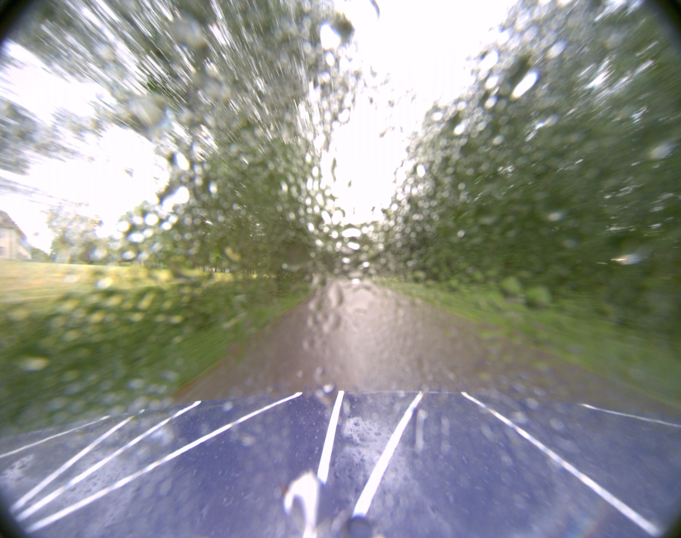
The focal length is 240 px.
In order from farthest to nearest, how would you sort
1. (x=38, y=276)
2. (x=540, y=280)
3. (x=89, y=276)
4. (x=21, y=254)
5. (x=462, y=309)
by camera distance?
1. (x=21, y=254)
2. (x=89, y=276)
3. (x=38, y=276)
4. (x=540, y=280)
5. (x=462, y=309)

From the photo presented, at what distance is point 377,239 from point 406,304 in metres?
30.5

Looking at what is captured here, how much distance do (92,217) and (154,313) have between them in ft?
212

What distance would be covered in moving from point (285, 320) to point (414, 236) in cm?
2168

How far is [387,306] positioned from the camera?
35.1 ft

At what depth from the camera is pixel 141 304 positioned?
21.5 feet

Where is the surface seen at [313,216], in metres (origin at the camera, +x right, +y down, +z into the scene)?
(-1.27, -2.52, 10.86)

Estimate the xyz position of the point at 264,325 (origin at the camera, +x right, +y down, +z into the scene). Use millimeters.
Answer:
(-2440, 1681, 7530)

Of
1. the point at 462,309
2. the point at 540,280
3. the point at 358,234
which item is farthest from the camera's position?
the point at 358,234

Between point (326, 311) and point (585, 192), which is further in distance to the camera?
point (585, 192)

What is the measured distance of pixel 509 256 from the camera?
12.4 metres

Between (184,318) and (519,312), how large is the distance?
8.59m

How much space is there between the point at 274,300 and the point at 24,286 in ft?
38.7

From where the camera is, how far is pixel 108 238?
66.1m

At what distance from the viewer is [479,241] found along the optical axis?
17.9 meters

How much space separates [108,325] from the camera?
5.63 meters

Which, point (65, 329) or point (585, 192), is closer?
point (65, 329)

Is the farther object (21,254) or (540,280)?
(21,254)

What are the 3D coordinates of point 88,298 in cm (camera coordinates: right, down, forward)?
(-688, 72, 650)

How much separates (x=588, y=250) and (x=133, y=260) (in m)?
96.7

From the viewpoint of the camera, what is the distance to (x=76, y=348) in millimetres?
4111

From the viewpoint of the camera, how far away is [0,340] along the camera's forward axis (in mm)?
4194

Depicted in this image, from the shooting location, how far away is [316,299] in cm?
1426
